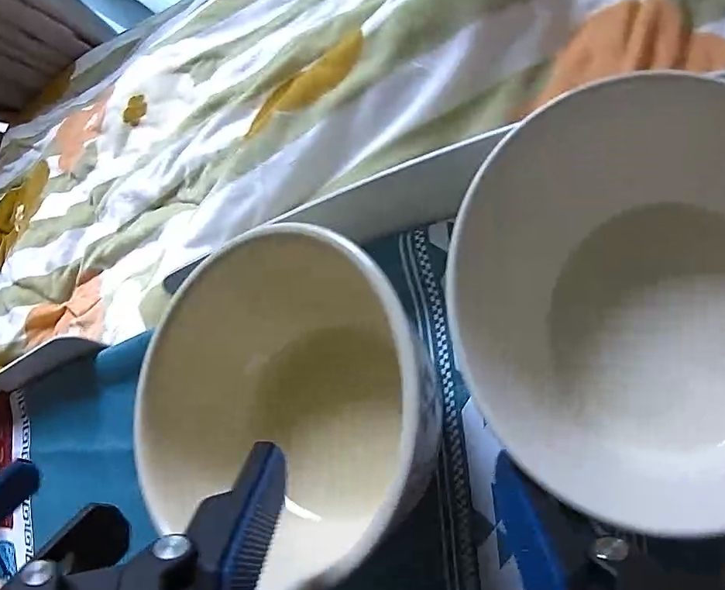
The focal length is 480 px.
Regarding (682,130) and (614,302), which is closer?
(682,130)

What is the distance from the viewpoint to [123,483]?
0.841 feet

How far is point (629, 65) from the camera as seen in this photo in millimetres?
346

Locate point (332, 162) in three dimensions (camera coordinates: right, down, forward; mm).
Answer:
(-31, -135, 470)

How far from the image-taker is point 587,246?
13.9 cm

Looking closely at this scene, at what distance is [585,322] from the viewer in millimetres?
138

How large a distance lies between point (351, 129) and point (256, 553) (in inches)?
17.03

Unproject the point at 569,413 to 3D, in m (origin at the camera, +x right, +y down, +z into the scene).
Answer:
(0.061, 0.034, 0.127)

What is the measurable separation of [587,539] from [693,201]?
102 mm

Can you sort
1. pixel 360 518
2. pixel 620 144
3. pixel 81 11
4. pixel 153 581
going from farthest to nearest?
pixel 81 11 > pixel 360 518 > pixel 620 144 > pixel 153 581

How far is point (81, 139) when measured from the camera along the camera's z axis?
0.919m

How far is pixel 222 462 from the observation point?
0.175 metres

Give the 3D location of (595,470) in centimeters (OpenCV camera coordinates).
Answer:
(6.0, 4.4, 10.5)

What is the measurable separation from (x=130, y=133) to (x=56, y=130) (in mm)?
436

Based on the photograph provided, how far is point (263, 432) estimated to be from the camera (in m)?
0.189

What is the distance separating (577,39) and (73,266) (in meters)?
0.893

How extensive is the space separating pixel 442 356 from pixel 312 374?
52 mm

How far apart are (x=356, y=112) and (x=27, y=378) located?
0.411m

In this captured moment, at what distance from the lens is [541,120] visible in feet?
0.390

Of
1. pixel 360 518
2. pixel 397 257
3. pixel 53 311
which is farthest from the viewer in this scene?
pixel 53 311

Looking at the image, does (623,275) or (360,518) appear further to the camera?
(360,518)

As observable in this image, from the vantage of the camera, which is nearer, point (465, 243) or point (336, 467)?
point (465, 243)

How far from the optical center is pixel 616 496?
0.091 m
